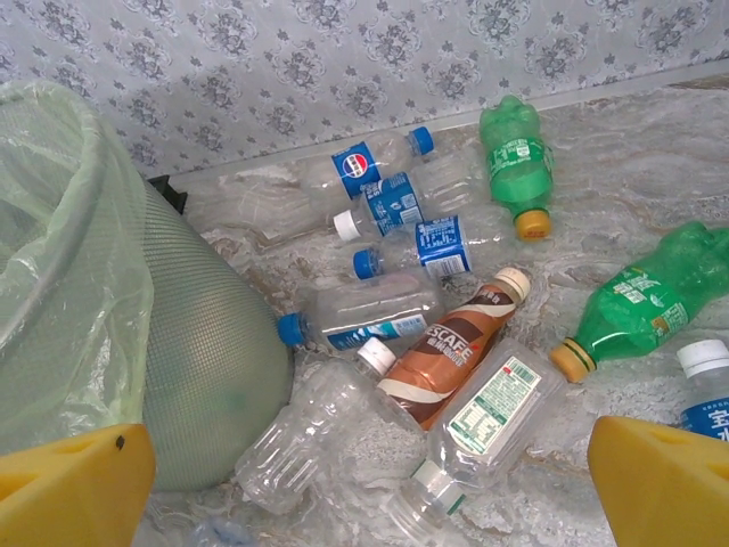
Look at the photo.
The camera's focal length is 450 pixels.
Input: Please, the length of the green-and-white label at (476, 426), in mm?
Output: 75
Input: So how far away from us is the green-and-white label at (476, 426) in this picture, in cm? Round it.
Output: 32
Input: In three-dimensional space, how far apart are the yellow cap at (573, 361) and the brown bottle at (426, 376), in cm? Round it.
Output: 11
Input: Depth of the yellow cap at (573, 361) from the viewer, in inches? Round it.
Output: 13
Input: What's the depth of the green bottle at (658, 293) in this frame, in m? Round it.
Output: 0.32
